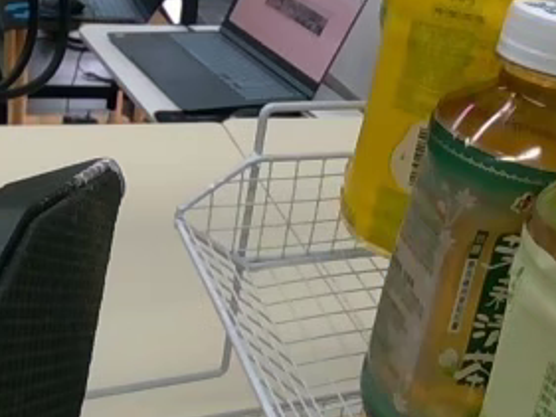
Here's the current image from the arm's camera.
**Question:** Is the point at [535, 159] more than 40 cm from where the picture was taken?
**Answer:** No.

**Question:** Is the point at [380, 382] more than 60 cm from where the picture was taken?
**Answer:** No.

**Question:** Is the laptop at [268, 20] more than 240 cm from where the picture was taken?
**Answer:** No.

**Question:** Is the point at [555, 342] more than 8 cm from where the picture was taken?
**Answer:** Yes.

**Question:** Is the point at [422, 289] more than 13 cm from where the picture was taken?
**Answer:** Yes.

**Question:** Is the point at [285, 12] more than 60 cm from where the picture was taken?
**Answer:** Yes.

